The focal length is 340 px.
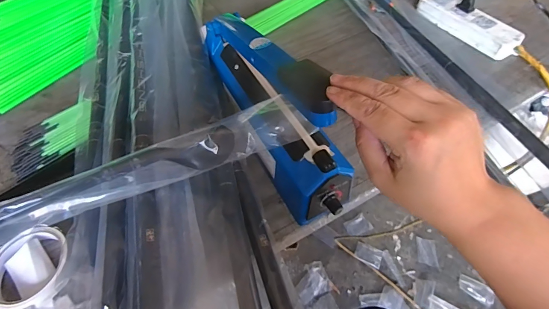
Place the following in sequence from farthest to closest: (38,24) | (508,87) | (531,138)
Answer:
(38,24) → (508,87) → (531,138)

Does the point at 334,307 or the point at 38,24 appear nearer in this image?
the point at 38,24

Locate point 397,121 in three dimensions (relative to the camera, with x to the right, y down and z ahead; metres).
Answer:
(0.080, -0.023, 0.228)

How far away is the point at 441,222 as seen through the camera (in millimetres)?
247

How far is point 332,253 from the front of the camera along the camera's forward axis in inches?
45.68

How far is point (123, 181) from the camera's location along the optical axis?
0.304 meters

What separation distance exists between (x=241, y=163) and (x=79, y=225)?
7.11 inches

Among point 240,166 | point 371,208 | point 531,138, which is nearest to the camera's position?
point 240,166

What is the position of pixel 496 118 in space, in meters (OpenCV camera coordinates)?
(0.297, -0.049, 0.471)

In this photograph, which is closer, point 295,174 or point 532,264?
point 532,264

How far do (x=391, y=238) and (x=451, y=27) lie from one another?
0.782 meters

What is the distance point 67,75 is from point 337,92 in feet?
1.616

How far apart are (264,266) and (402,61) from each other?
0.369 m

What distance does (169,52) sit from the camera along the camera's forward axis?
44.2cm

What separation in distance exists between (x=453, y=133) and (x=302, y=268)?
981 millimetres

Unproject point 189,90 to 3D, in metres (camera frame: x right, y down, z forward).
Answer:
(-0.106, -0.080, 0.409)

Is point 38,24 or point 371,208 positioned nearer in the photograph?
point 38,24

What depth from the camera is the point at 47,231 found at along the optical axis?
37.9 cm

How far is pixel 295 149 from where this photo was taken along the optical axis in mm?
366

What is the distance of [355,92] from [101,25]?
492mm

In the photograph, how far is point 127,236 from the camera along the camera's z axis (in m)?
0.314

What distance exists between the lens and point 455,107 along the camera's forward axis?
0.234m

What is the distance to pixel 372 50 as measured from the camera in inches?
22.28
